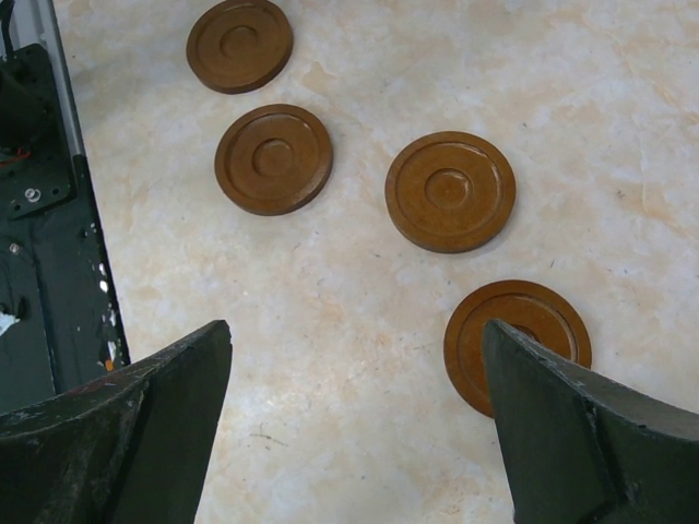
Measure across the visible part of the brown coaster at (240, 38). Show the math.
Actual span ≈ 11.0 cm
Edges: (187, 46), (292, 46)
Span in the image = 292 - 187 = 105 px
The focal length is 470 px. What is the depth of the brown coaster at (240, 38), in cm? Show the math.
Distance = focal length × actual span / span in the image = 470 × 11.0 / 105 = 49.2 cm
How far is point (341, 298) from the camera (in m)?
0.40
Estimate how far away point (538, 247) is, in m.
0.39
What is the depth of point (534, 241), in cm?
39.0
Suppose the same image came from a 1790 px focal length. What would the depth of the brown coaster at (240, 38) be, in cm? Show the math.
Distance = focal length × actual span / span in the image = 1790 × 11.0 / 105 = 187.5 cm
